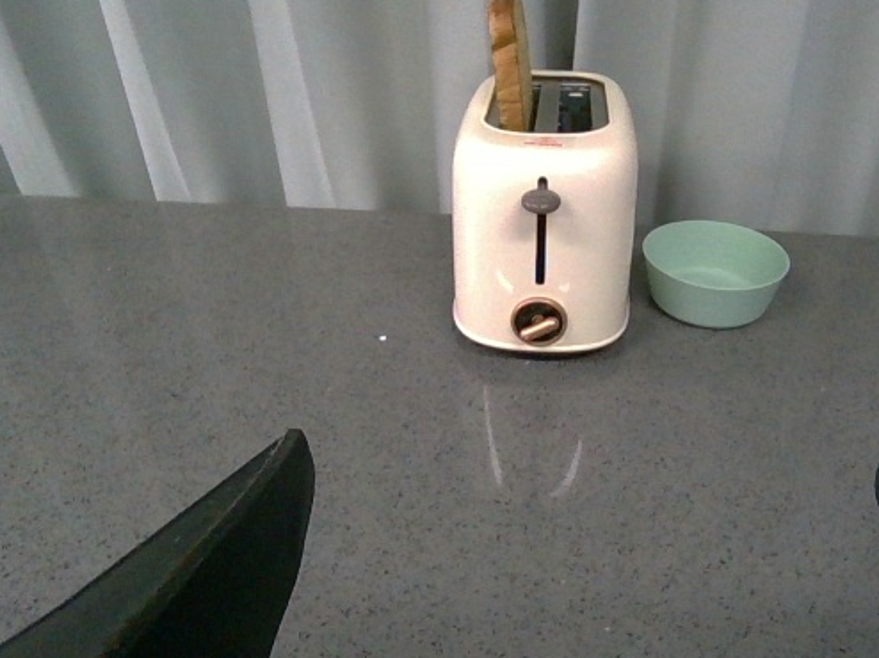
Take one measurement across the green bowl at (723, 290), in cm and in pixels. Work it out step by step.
Physical span ≈ 11.0 cm
Edge pixels: (648, 274), (785, 274)
Span in the image = 785 - 648 = 137 px
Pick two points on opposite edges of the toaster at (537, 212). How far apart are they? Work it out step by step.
Physical span ≈ 12.4 cm
Edge pixels: (452, 212), (634, 212)
Span in the image = 634 - 452 = 182 px
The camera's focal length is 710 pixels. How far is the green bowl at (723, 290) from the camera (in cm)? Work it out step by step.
Distance from the camera = focal length × physical span / span in the image = 710 × 11.0 / 137 = 57.0 cm
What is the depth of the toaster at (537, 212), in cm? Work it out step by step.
Distance from the camera = focal length × physical span / span in the image = 710 × 12.4 / 182 = 48.4 cm
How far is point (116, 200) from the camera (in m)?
0.809
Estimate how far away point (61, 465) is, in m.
0.440
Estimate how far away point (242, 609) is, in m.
0.081
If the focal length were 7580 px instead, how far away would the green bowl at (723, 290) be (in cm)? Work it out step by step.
Distance from the camera = focal length × physical span / span in the image = 7580 × 11.0 / 137 = 608.6 cm
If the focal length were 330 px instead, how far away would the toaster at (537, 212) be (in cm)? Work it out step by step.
Distance from the camera = focal length × physical span / span in the image = 330 × 12.4 / 182 = 22.5 cm
